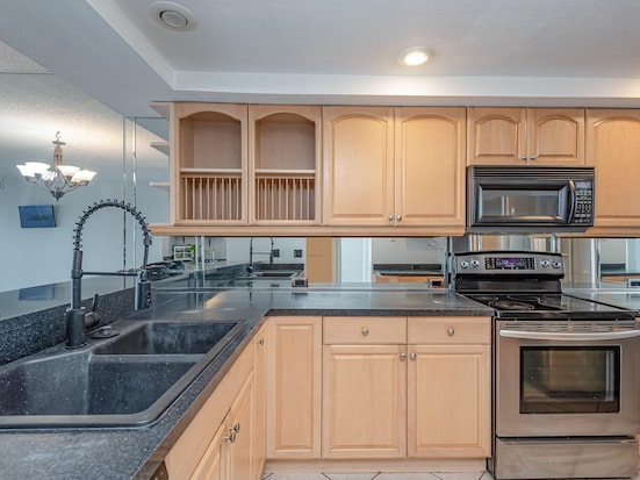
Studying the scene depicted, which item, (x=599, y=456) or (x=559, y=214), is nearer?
(x=599, y=456)

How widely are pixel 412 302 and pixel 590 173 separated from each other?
51.6 inches

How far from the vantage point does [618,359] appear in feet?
5.66

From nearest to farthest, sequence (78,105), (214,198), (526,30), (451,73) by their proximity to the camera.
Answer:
(526,30), (451,73), (214,198), (78,105)

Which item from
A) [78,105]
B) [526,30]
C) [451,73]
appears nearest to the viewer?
[526,30]

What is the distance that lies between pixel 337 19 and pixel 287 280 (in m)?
1.59

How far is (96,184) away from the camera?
2912 millimetres

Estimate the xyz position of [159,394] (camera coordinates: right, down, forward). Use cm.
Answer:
(-49, 47, 111)

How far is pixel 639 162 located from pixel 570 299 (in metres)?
0.93

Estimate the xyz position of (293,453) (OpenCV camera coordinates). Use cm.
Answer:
(-14, 110, 185)

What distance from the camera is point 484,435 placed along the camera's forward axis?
1.80 meters

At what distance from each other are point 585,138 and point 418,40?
1.28 m

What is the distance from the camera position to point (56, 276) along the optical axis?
120 inches

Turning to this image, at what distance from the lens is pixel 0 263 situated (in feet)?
9.85

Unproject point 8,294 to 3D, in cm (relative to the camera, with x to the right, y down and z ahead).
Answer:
(-133, 23, 159)

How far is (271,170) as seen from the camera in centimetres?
219

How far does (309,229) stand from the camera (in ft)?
7.13

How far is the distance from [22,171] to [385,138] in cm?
278

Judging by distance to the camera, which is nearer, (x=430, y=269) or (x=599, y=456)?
(x=599, y=456)

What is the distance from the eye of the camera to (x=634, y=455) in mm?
1722

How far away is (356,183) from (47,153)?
251cm

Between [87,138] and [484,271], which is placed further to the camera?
[87,138]

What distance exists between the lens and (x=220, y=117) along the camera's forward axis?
231 cm
